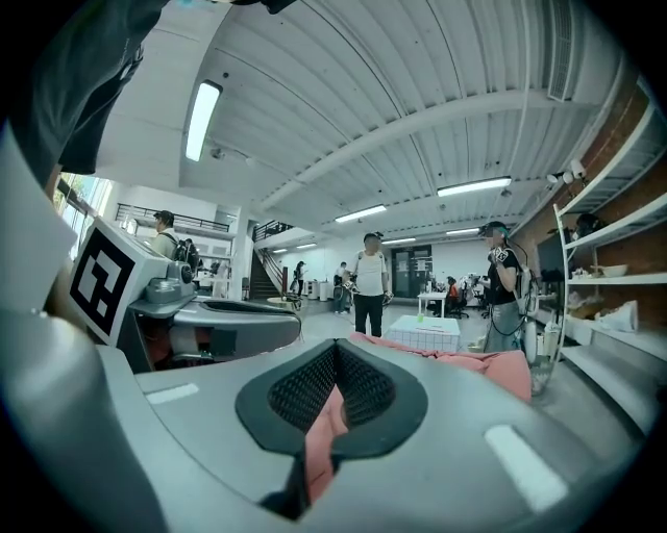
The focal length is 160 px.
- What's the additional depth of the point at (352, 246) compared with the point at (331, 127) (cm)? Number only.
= 344
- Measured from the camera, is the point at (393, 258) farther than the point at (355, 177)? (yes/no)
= Yes.
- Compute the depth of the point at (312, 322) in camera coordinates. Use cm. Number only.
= 378
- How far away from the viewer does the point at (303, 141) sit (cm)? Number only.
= 178
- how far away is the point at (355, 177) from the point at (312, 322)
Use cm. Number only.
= 336
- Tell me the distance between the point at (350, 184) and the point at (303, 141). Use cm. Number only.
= 127
